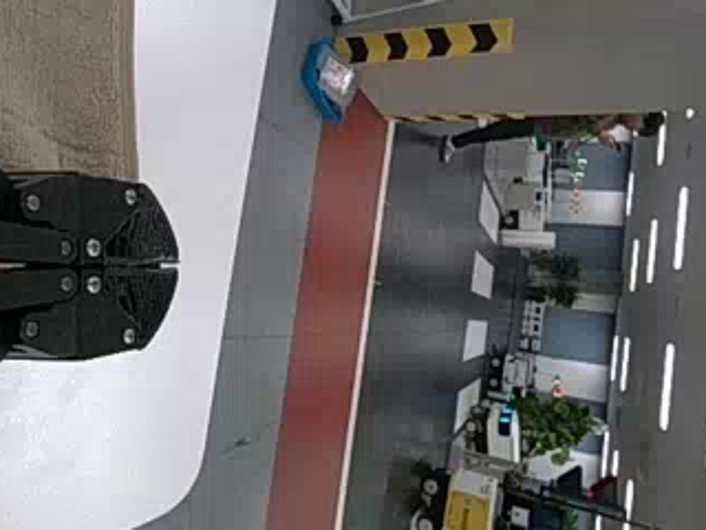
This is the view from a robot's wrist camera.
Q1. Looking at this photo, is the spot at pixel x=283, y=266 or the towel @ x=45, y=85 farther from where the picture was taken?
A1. The spot at pixel x=283, y=266, I'd say.

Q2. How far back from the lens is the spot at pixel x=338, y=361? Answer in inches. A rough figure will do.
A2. Looks like 106 in.

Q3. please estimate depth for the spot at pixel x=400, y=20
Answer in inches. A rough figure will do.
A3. About 82 in.

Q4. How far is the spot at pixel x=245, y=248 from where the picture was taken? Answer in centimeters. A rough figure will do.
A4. 177 cm.

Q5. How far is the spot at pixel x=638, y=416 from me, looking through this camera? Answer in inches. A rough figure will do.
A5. I'd estimate 358 in.

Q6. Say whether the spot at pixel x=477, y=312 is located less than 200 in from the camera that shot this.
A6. no

